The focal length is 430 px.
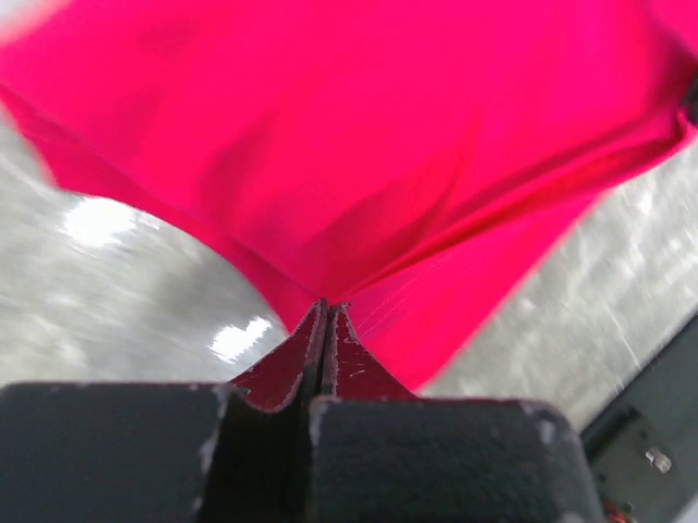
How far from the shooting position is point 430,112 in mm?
197

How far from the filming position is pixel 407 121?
196 mm

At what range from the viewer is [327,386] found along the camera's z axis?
0.265ft

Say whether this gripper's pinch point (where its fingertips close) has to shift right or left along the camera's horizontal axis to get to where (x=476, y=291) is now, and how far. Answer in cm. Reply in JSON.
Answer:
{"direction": "right", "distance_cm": 7.4}

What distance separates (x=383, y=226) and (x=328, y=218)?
2.7 centimetres

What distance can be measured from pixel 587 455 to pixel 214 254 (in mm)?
273

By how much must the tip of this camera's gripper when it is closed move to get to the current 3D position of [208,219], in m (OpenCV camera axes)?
(-0.054, -0.037, 0.036)

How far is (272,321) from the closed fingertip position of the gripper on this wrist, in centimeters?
6.7

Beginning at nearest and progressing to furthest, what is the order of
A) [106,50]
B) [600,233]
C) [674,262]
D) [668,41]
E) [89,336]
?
[106,50] → [89,336] → [668,41] → [600,233] → [674,262]

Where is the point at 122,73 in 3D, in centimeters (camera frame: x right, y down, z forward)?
(-8.6, -7.3, 16.2)

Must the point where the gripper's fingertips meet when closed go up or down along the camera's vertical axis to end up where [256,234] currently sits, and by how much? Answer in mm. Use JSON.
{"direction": "up", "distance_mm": 31}

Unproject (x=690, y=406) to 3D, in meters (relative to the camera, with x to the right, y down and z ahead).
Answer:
(0.245, 0.102, 0.301)

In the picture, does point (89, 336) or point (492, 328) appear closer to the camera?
point (89, 336)

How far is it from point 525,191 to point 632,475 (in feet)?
0.728

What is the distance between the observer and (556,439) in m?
0.031

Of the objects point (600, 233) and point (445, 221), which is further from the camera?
point (600, 233)

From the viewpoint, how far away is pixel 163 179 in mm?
175

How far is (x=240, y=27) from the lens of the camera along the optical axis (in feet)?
0.555

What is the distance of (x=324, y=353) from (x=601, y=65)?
0.689 feet

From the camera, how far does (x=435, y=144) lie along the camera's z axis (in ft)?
0.660

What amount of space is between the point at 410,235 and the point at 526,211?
6.3cm

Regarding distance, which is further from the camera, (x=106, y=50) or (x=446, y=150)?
(x=446, y=150)

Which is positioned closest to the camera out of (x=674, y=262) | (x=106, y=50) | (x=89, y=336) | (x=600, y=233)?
(x=106, y=50)

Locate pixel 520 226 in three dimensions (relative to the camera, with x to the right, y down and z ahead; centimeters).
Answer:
(9.0, -2.0, 22.2)

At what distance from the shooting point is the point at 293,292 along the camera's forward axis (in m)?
0.204

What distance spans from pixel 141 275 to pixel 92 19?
101 millimetres

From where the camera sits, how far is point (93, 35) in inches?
6.19
